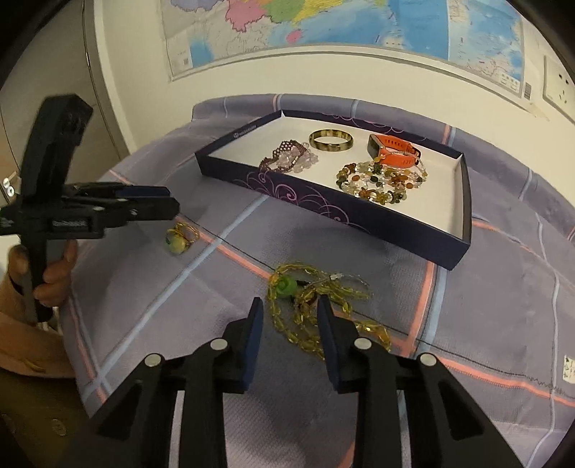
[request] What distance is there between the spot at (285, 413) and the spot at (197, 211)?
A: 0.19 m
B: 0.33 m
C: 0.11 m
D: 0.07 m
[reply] A
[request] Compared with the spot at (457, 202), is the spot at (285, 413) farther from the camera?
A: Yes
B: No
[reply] B
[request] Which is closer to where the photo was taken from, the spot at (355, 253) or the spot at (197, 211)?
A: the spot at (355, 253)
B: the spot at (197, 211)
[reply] A
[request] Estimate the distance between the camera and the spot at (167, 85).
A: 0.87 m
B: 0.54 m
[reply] B
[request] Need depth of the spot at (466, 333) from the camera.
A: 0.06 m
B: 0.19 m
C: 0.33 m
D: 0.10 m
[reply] D
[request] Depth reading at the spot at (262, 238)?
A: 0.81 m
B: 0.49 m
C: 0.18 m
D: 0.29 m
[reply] C
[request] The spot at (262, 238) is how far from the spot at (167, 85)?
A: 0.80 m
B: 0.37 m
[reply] A
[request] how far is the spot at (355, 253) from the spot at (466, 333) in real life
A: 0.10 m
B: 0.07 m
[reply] A
